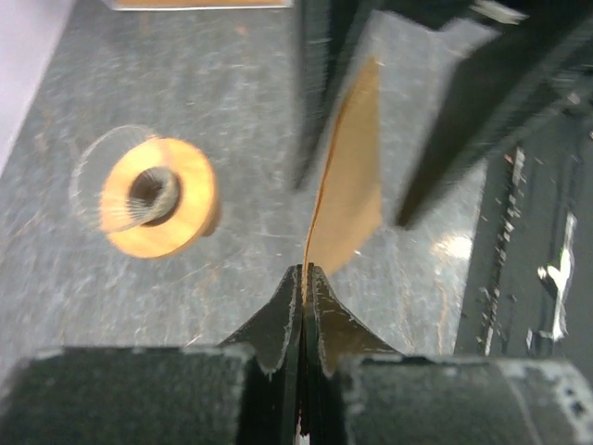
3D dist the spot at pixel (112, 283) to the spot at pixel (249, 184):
0.230 metres
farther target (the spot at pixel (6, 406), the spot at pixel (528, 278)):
the spot at pixel (528, 278)
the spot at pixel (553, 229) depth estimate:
0.423 metres
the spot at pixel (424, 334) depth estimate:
0.434 metres
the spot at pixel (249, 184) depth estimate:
0.532 metres
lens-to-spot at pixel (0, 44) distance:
0.616 metres
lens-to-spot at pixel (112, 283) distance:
0.547 metres
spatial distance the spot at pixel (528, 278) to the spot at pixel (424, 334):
0.126 metres
